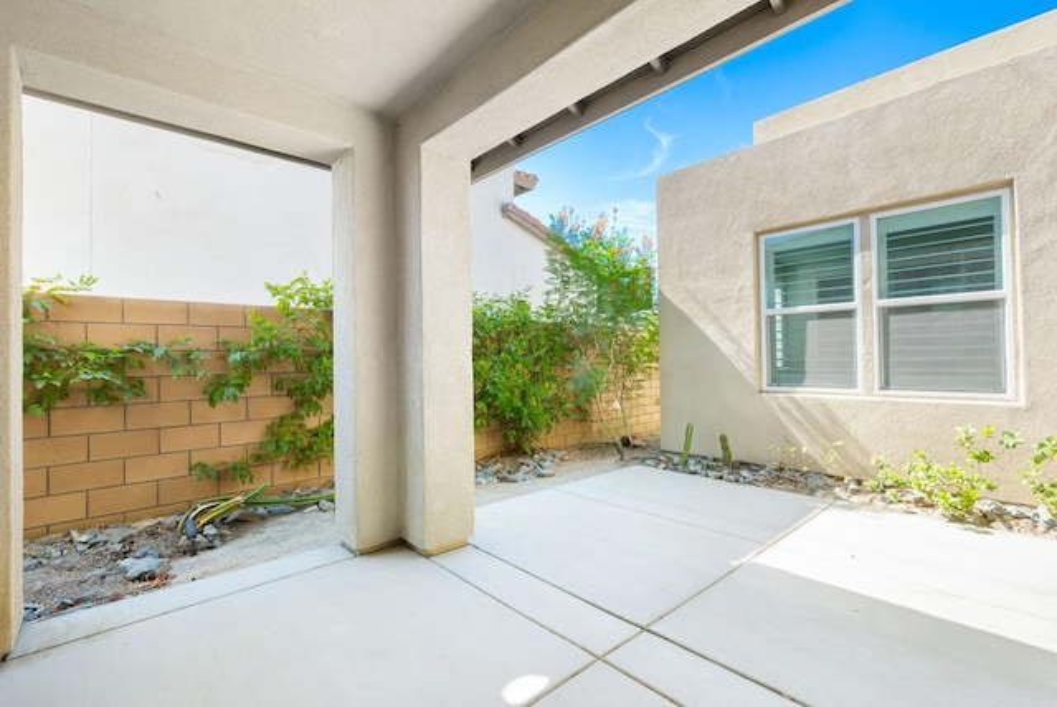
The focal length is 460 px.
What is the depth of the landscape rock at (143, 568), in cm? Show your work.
Edge pixels: (120, 570), (168, 564)
Actual size ≈ 27.7 cm
Size in pixels = √((168 − 120)² + (570 − 564)²) = 48 px
Depth = focal length × actual size / size in pixels = 460 × 27.7 / 48 = 265.5 cm
